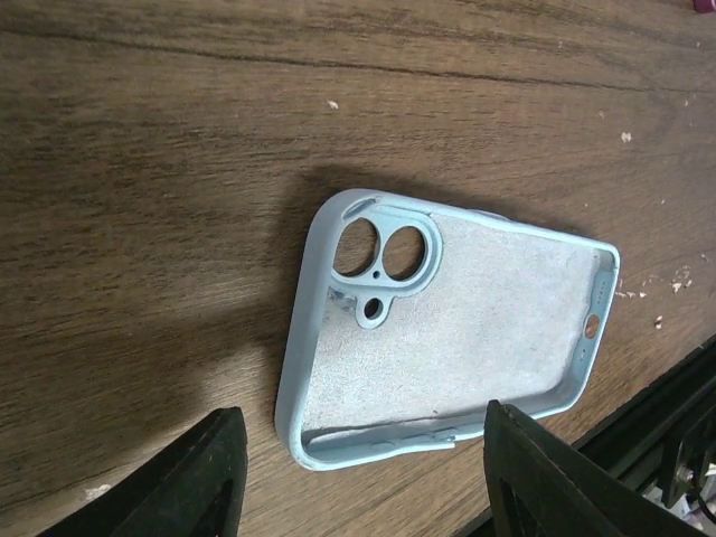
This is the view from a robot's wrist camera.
Q1. Which of the spot at (x=537, y=29) and the spot at (x=44, y=491) is at the front, depth-wise?
A1. spot at (x=44, y=491)

Q2. Tell me the distance from the camera to the spot at (x=542, y=271). Give it in m.
A2. 0.17

Q3. What is the true 3D distance from the spot at (x=132, y=408) to the spot at (x=44, y=491)? Give it in m.
A3. 0.02

Q4. From where this photo was taken, how far away is the spot at (x=501, y=278)? Give it in m.
A4. 0.15

Q5. Does the camera see the spot at (x=422, y=143) from a shorter distance than the spot at (x=132, y=408)? True or false?
A5. False

Q6. Work out how far the spot at (x=537, y=29) is from the spot at (x=100, y=94). Give it in m.
A6. 0.13

